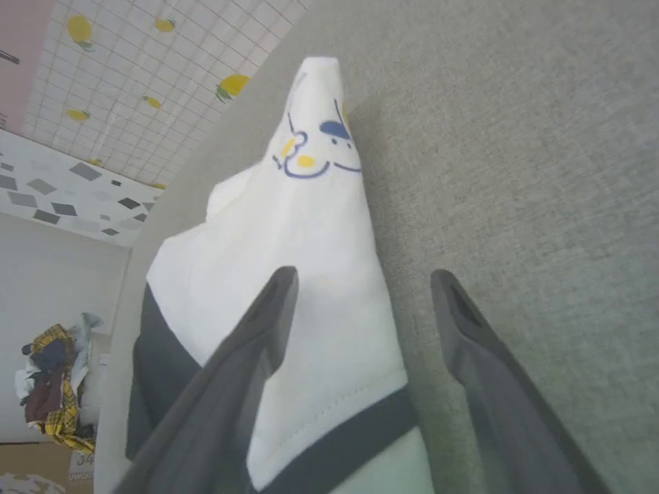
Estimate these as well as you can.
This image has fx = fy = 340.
depth of the point at (465, 420)	10.5 cm
viewer distance to the point at (16, 116)	99.5 cm
closer to camera (the point at (500, 163) vs the point at (314, 48))	the point at (500, 163)
the point at (351, 77) compared to the point at (57, 261), nearer	the point at (351, 77)
the point at (57, 261) / the point at (561, 333) distance	193.1 cm
